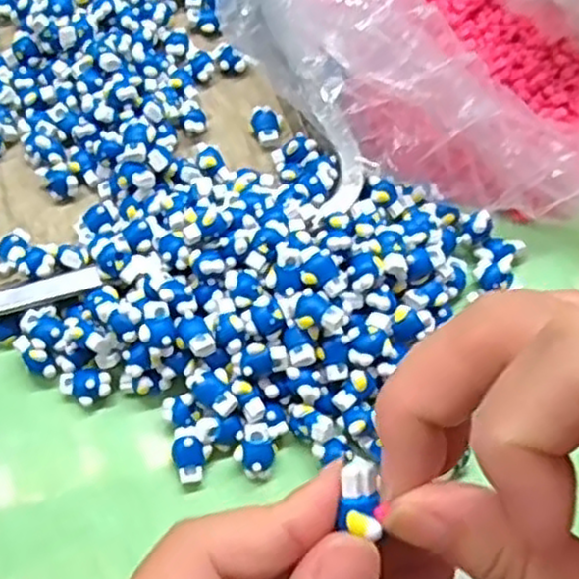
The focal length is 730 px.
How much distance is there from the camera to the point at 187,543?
0.510ft

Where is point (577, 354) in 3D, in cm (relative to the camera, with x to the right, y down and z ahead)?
(4.8, 1.1, 13.0)

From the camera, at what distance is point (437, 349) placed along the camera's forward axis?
157 mm

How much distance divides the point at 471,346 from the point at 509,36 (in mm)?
293

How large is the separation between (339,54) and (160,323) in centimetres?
15.1

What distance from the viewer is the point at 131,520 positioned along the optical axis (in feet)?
0.942

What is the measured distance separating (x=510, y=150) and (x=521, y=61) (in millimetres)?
74

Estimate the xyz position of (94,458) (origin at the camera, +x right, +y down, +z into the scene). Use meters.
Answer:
(-0.081, 0.071, 0.297)

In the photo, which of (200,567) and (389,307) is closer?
(200,567)

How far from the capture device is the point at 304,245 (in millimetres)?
310

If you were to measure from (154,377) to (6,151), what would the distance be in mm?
152

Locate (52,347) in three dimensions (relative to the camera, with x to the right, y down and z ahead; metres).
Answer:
(-0.101, 0.025, 0.303)

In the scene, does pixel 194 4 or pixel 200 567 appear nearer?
pixel 200 567

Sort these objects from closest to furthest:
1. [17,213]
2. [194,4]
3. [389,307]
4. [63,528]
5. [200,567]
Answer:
1. [200,567]
2. [63,528]
3. [389,307]
4. [17,213]
5. [194,4]

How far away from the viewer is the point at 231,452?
299 millimetres

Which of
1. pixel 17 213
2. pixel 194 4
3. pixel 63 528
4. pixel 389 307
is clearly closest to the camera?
pixel 63 528

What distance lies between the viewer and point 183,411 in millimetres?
299

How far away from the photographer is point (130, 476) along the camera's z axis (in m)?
0.296

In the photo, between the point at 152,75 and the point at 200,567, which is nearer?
the point at 200,567

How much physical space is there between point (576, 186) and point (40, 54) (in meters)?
0.273

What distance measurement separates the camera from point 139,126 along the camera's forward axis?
34.0 centimetres

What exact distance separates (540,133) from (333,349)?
0.136m

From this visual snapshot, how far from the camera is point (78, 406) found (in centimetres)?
30.6
